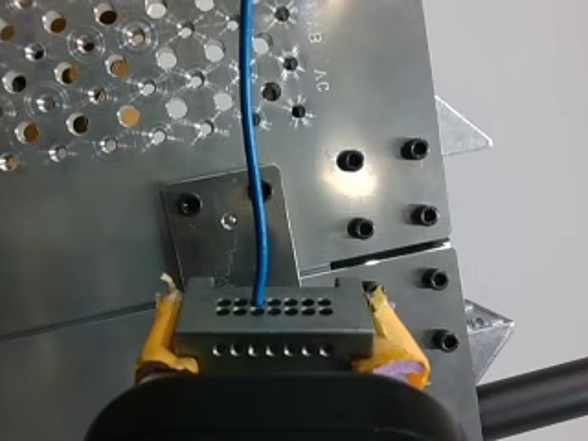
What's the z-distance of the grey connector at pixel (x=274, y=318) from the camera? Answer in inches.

~4.6 inches

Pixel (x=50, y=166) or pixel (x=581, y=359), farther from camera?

Pixel (x=581, y=359)

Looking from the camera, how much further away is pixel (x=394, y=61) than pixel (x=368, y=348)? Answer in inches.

~5.2 inches

